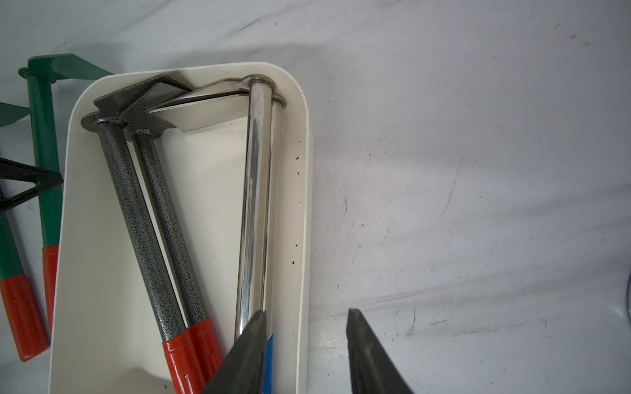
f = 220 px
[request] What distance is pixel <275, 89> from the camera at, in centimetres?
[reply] 22.1
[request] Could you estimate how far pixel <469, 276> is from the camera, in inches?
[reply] 8.9
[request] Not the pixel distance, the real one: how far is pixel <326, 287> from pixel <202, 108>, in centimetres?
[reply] 22.9
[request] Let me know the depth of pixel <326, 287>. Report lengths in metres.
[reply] 0.251
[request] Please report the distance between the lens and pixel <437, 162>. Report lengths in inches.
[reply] 9.4
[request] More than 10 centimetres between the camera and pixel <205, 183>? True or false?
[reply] True
